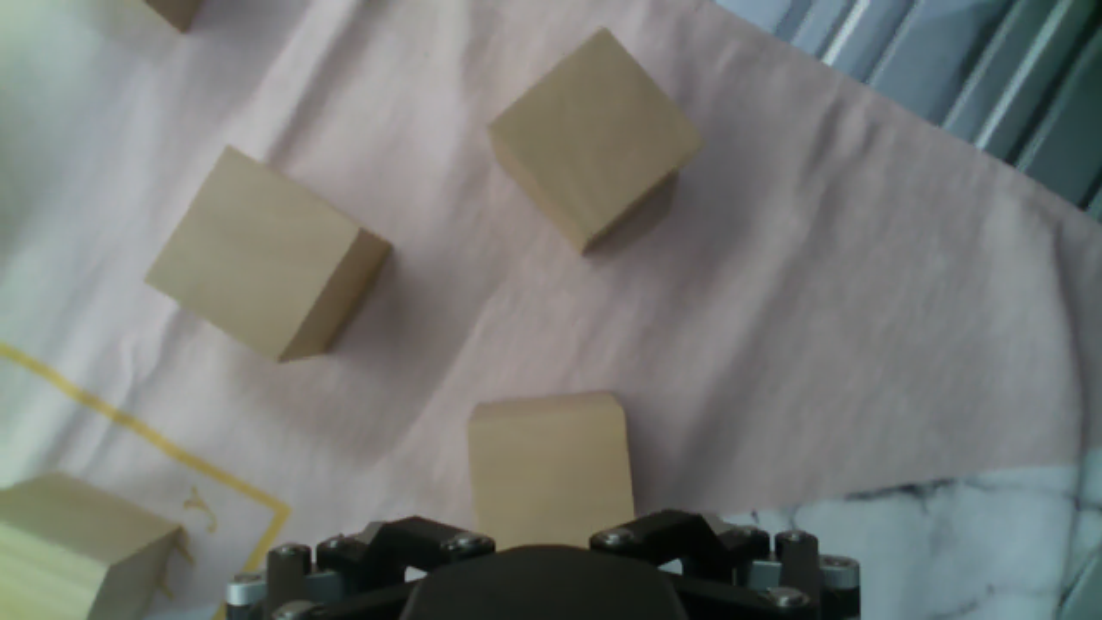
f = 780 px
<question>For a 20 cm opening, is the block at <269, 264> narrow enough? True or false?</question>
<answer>True.</answer>
